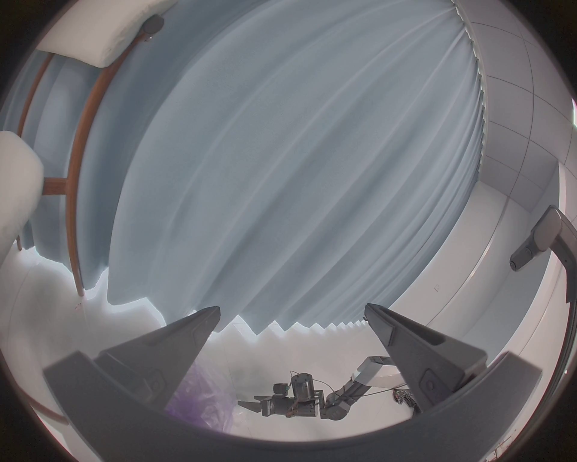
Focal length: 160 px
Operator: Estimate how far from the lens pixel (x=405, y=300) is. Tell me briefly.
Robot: Depth: 1670 mm.
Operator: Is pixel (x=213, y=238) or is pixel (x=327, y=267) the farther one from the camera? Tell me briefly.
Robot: I'd go with pixel (x=327, y=267).
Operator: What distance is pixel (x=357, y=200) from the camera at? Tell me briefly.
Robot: I'd estimate 484 mm.
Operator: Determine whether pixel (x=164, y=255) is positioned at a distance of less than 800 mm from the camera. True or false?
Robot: True
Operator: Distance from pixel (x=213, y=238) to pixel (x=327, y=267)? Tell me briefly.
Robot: About 392 mm.
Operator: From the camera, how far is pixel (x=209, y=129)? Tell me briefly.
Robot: The depth is 241 mm.
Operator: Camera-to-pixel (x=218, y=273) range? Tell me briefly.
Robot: About 442 mm.
